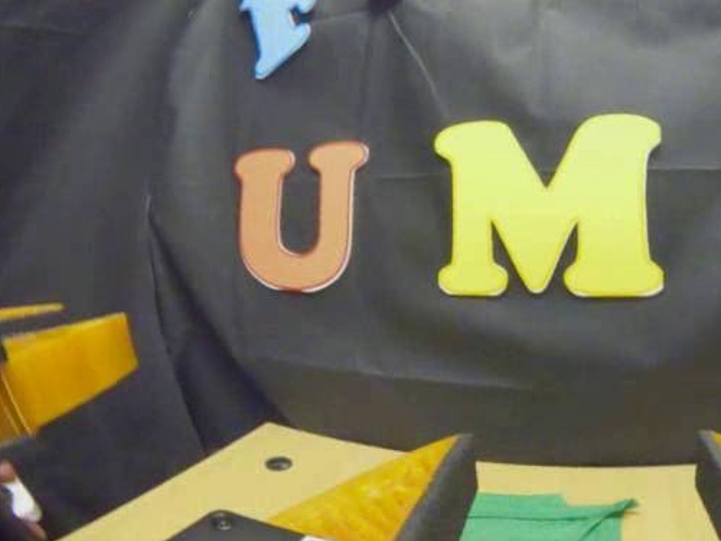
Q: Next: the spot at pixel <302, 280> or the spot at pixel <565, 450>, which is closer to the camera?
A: It's the spot at pixel <565, 450>.
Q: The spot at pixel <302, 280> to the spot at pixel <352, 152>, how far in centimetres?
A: They're about 27.3 centimetres apart.
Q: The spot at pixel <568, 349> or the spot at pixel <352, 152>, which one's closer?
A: I'd say the spot at pixel <568, 349>.
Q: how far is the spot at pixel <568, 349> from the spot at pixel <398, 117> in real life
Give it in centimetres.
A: ~51.5 centimetres
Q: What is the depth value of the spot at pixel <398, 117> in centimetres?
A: 75.9 centimetres or so.
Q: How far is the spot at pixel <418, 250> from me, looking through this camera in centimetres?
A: Roughly 74.6 centimetres.
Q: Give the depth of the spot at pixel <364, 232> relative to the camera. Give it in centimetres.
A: That's 79.5 centimetres.
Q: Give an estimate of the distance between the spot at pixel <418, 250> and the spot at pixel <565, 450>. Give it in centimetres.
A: About 44.7 centimetres apart.
